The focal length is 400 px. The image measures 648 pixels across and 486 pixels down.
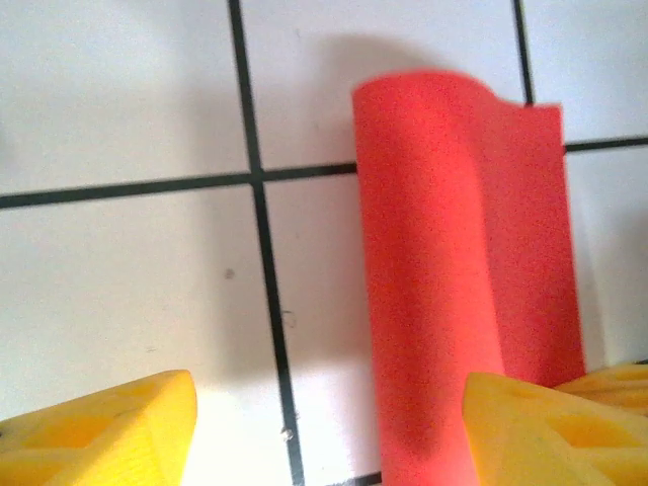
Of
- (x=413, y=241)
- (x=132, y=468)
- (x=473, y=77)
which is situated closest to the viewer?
(x=132, y=468)

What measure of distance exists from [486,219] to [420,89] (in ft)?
0.168

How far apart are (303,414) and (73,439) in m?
0.067

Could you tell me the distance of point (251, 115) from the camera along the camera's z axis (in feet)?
0.399

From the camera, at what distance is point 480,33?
0.138m

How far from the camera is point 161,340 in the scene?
115mm

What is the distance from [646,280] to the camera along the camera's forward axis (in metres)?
0.152

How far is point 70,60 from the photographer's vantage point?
0.111 m

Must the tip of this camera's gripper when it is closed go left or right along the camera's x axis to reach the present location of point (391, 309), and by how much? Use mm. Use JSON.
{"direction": "right", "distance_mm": 18}

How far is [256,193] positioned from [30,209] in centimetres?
6.2

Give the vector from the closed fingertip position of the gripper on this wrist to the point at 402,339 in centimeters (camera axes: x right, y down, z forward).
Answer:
(2.1, -0.8, 1.8)

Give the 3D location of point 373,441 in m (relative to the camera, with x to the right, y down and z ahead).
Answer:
(0.016, 0.063, 0.128)

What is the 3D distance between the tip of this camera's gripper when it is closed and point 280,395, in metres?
0.034

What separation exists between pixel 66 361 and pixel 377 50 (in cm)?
13.3

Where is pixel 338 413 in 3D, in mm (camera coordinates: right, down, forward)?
(5, 53, 126)

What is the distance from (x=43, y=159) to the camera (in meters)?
0.110

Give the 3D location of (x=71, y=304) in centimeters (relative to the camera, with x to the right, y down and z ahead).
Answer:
(-7.0, 1.6, 11.0)

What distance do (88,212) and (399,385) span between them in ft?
0.328

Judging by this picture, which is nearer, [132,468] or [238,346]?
[132,468]

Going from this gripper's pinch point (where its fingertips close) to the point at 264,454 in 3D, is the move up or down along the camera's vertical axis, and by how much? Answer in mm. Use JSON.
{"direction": "down", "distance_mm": 29}

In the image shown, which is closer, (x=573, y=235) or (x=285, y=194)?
(x=285, y=194)

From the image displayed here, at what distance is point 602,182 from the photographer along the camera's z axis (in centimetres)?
14.8

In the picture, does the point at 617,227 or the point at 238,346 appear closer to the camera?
the point at 238,346

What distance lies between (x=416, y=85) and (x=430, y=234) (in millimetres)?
42

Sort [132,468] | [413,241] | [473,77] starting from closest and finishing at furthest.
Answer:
[132,468] → [413,241] → [473,77]

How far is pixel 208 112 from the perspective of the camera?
4.69 inches

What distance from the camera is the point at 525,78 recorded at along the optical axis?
0.142 meters
